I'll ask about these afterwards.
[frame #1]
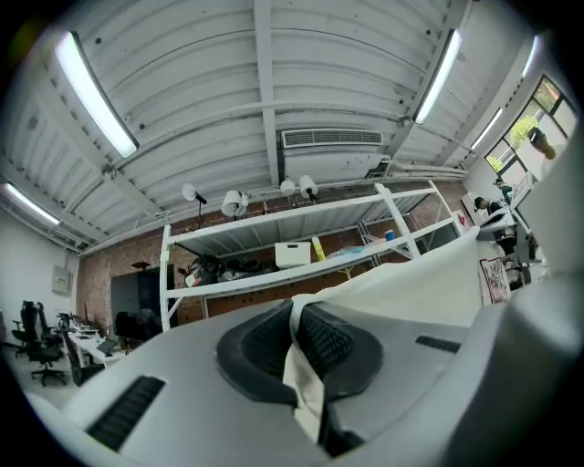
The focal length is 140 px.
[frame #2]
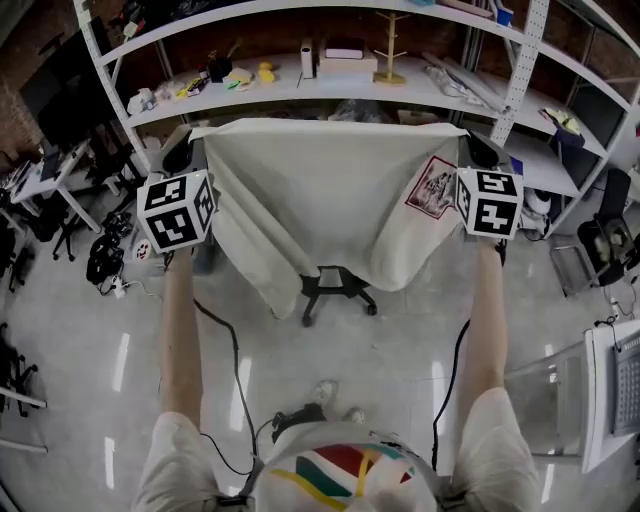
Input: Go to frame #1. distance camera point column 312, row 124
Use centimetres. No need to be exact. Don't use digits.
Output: one hundred thirty-one centimetres
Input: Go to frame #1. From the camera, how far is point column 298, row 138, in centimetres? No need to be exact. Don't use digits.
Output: one hundred twenty centimetres
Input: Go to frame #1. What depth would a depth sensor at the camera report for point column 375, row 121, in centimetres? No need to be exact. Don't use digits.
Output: one hundred thirty-two centimetres
